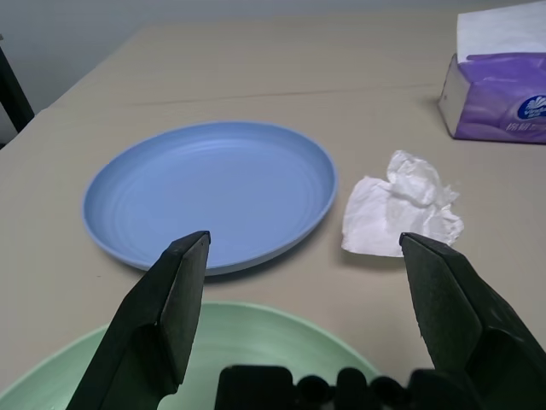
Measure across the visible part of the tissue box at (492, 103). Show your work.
Real size: about 7.8 cm
Edges: (492, 55), (492, 140)
Apparent size = 140 - 55 = 85 px
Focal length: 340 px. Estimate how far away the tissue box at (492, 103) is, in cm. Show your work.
Depth = focal length * real size / apparent size = 340 * 7.8 / 85 = 31.2 cm
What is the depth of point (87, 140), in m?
0.374
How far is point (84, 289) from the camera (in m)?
0.209
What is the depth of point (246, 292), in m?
0.202
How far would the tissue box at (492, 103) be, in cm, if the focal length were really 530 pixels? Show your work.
Depth = focal length * real size / apparent size = 530 * 7.8 / 85 = 48.6 cm
